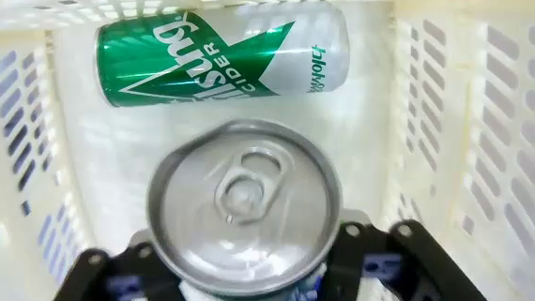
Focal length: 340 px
(1) If you stood in front of the camera looking at it, would the basket located at x=425, y=132 be on your right? Answer in JSON.
Solution: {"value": "no"}
(2) If a hook dragged the basket located at x=425, y=132 horizontally until it lined up with the picture's centre, would it move right or left? Answer in JSON.
Solution: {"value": "left"}
